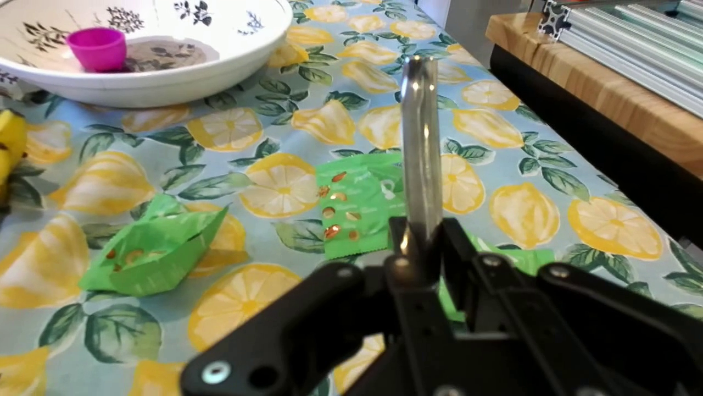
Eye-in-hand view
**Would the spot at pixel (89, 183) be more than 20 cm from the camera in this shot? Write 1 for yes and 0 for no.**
1

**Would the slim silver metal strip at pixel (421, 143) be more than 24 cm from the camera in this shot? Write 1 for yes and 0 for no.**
0

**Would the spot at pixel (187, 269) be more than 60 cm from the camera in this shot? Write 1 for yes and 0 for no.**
0

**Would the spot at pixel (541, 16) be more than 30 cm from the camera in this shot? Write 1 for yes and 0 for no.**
1

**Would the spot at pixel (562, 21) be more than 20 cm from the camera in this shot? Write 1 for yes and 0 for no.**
1

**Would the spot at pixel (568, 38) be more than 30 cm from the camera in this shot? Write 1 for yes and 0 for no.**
1

